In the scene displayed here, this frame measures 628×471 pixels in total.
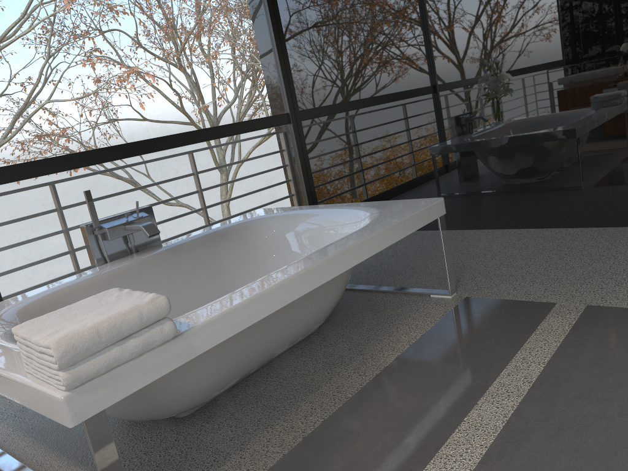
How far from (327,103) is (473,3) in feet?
4.51

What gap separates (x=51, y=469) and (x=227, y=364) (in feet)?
2.30

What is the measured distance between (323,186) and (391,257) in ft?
4.18

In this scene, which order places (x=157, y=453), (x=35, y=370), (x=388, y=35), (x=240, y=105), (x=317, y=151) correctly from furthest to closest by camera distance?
(x=240, y=105) > (x=317, y=151) > (x=388, y=35) > (x=157, y=453) > (x=35, y=370)

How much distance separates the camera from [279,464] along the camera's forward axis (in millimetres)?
1681

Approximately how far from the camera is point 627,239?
3055 millimetres

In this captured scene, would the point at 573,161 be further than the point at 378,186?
No

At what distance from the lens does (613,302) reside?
232cm

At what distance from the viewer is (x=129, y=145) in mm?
3503

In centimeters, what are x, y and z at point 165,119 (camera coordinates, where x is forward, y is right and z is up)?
(535, -146, 109)

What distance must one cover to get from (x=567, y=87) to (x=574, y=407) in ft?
7.35

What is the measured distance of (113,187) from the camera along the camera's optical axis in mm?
4815

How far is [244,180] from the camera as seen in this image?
602cm

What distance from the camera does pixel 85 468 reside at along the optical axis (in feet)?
6.15

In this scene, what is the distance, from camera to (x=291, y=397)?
2074 millimetres

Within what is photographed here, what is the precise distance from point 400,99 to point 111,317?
3099 millimetres

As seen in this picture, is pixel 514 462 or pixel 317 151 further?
pixel 317 151

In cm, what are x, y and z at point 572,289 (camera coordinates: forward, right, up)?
(253, 120, -28)

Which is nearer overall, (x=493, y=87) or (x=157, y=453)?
(x=157, y=453)

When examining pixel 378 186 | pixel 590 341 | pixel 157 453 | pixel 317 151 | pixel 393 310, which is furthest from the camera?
pixel 317 151

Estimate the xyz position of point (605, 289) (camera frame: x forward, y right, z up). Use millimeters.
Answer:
(2465, 1319, -268)

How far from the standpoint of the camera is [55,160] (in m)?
3.15

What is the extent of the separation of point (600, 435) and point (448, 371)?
59 centimetres
